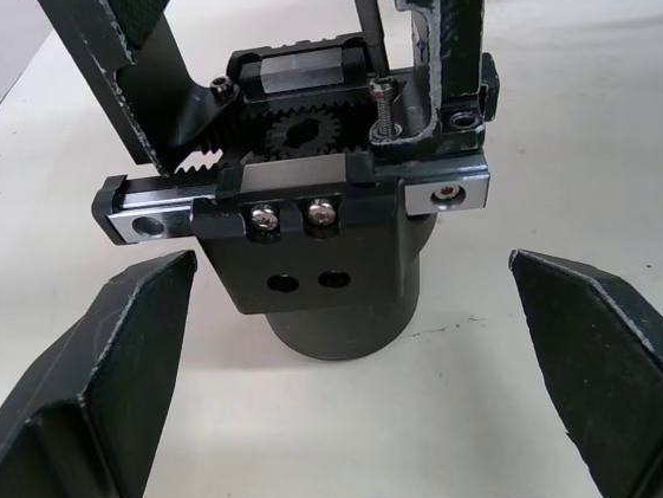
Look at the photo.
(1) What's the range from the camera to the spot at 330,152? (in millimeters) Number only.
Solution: 92
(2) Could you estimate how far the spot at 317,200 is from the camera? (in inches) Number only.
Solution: 3.1
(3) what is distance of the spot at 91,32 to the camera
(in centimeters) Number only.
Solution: 6.5
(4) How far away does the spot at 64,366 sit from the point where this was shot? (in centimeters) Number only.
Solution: 6.0
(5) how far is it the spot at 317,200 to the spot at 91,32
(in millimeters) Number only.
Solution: 42
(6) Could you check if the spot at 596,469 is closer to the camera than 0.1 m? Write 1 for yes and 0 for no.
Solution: 1
